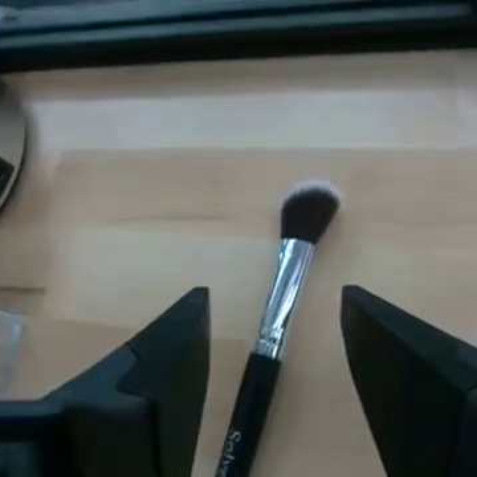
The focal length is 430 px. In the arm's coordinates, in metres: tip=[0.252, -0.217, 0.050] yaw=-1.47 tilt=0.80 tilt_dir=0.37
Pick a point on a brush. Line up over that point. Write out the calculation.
Brush: at (284, 286)
Spot straight below the gripper: (315, 346)
Offset right in the image ≈ -0.009 m
Offset up in the image ≈ 0.022 m
Image right, in the arm's axes = (cos(yaw), sin(yaw)) = (cos(-1.47), sin(-1.47)) = (0.101, -0.995)
Image up, in the arm's axes = (-sin(yaw), cos(yaw)) = (0.995, 0.101)
Move = offset right × image right + offset up × image up = -0.009 × (0.101, -0.995) + 0.022 × (0.995, 0.101) = (0.021, 0.011) m
New position = tip + move = (0.252, -0.217) + (0.021, 0.011) = (0.273, -0.206) m
Length of the move = √(0.021² + 0.011²) = 0.024 m
Lined up already (within 0.02 m)? 0.024 ≥ 0.02, so no
